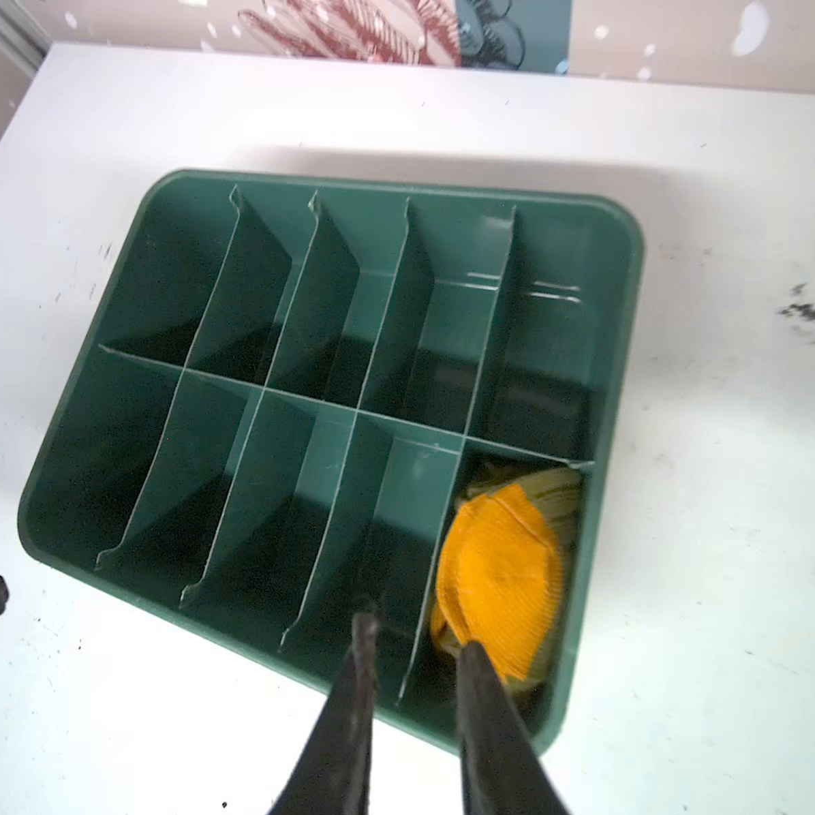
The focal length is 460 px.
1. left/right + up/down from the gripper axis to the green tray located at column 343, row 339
Left by 49 mm / down by 25 mm.
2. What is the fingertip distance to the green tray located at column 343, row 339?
262 mm.
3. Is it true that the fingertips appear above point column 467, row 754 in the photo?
Yes.
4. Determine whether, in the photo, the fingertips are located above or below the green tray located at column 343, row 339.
Below.
